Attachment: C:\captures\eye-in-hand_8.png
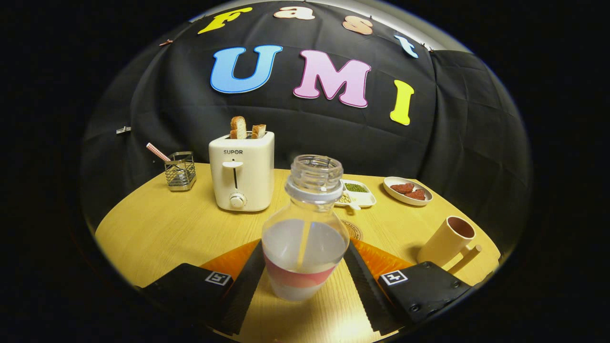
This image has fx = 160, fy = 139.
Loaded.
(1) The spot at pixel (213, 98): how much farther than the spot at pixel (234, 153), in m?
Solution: About 0.227 metres further away.
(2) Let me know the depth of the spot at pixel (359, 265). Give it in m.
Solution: About 0.090 metres.
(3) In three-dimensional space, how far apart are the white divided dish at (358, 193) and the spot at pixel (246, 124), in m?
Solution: That's roughly 0.501 metres.
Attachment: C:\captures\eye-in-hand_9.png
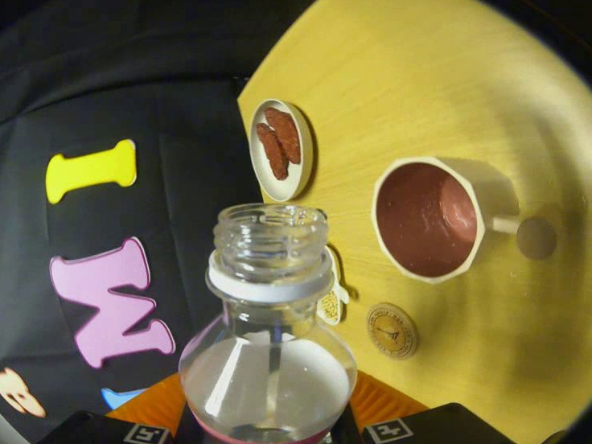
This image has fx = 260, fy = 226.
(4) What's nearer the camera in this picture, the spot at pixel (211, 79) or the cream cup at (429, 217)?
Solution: The cream cup at (429, 217), it seems.
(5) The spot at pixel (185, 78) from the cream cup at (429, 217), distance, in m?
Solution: It's about 0.946 metres.
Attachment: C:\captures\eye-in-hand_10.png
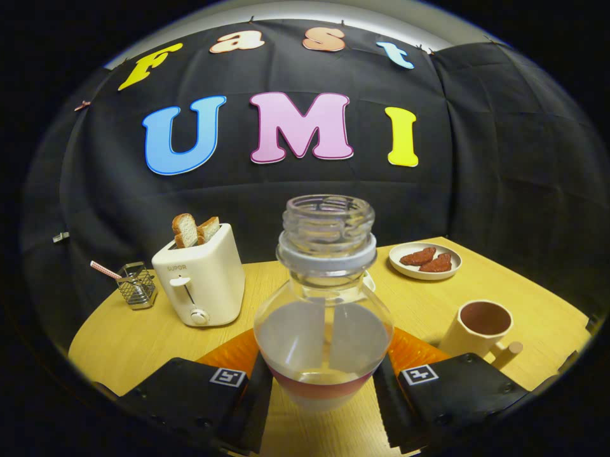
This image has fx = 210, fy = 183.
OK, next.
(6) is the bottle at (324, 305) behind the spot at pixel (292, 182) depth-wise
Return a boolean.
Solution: false
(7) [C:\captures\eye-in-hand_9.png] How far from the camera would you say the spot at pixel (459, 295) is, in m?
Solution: Roughly 0.221 metres.
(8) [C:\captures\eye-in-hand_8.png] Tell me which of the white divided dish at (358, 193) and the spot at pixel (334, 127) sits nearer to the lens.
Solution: The white divided dish at (358, 193) is closer.
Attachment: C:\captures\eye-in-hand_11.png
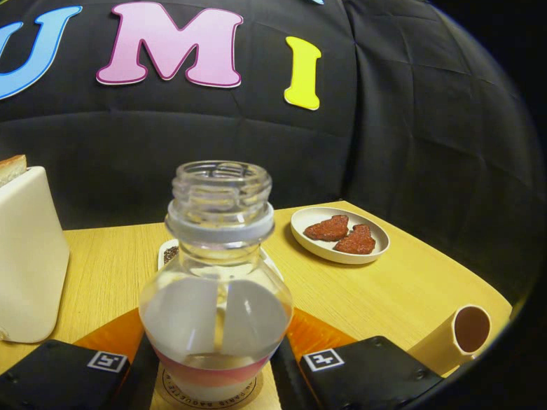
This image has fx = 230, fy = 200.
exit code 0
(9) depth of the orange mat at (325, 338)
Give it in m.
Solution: 0.095 metres.
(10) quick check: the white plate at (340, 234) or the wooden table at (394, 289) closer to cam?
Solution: Looks like the wooden table.
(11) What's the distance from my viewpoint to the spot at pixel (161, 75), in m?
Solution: Somewhere near 0.378 metres.
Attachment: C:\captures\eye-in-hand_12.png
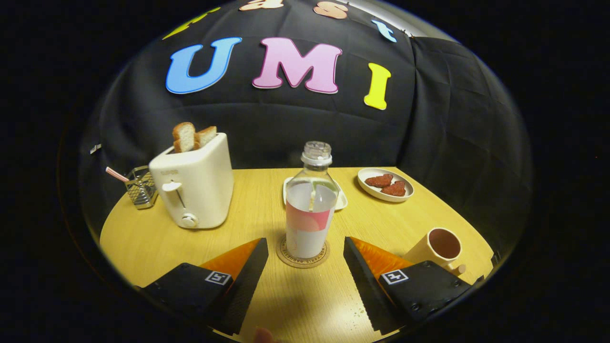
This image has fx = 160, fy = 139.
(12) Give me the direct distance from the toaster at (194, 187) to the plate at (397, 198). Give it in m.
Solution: It's about 0.477 metres.
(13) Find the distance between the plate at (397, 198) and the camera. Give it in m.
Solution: It's roughly 0.394 metres from the lens.
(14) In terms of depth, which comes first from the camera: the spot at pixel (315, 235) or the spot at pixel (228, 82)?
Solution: The spot at pixel (315, 235), by the look of it.
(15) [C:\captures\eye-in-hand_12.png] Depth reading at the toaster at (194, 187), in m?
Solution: Somewhere near 0.189 metres.
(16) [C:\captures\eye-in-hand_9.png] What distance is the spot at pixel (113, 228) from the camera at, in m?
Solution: I'd say 0.587 metres.
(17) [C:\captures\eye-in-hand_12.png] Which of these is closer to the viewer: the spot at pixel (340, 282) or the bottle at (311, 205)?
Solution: The bottle at (311, 205) is closest.
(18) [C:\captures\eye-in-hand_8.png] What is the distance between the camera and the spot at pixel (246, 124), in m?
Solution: 0.550 metres, roughly.
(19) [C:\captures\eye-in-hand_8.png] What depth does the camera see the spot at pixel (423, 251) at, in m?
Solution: Depth: 0.192 metres.
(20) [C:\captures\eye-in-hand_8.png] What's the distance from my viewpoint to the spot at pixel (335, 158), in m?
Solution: That's 0.701 metres.
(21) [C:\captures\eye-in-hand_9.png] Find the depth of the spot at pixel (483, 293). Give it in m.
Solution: Roughly 0.193 metres from the viewpoint.
